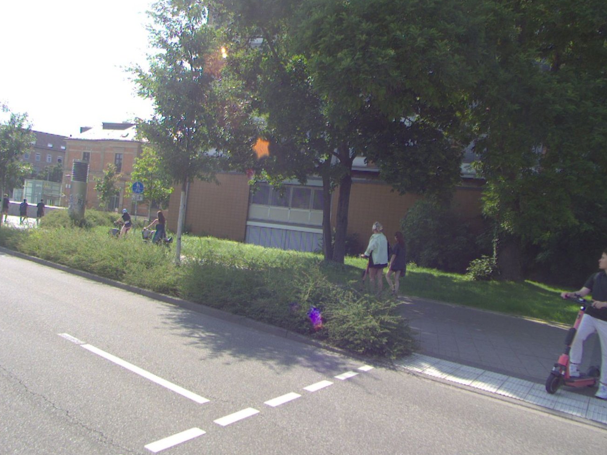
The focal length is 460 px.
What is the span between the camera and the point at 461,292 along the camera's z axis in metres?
13.9

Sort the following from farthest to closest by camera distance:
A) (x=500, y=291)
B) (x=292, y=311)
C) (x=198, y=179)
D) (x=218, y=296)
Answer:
1. (x=500, y=291)
2. (x=198, y=179)
3. (x=218, y=296)
4. (x=292, y=311)

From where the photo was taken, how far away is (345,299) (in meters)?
7.38

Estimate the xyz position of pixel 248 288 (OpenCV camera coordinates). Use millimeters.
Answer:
(-1004, 1052, 8167)

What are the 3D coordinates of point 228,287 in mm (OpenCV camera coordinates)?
(-1392, 1074, 8382)

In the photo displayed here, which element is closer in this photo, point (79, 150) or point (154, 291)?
point (154, 291)

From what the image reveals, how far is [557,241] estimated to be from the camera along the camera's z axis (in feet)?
65.5

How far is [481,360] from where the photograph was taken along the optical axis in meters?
7.15

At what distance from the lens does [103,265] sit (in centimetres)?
1064

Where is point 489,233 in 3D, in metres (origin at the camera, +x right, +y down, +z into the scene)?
(10.24, 0.31, 26.17)

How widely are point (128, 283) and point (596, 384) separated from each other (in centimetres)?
862

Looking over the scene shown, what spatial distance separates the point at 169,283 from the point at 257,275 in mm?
2542

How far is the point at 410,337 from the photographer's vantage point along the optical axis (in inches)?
294

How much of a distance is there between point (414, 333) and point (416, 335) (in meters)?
0.23

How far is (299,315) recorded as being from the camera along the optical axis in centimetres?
719

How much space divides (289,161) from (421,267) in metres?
9.16

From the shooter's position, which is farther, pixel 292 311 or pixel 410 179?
pixel 410 179

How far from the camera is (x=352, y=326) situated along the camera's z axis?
6745 millimetres

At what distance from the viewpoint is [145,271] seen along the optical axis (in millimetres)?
9871

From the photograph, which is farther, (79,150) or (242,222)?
(79,150)

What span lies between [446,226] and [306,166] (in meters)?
10.7

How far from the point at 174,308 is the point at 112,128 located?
6462 cm

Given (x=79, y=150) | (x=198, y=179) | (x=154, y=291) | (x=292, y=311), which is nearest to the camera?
(x=292, y=311)
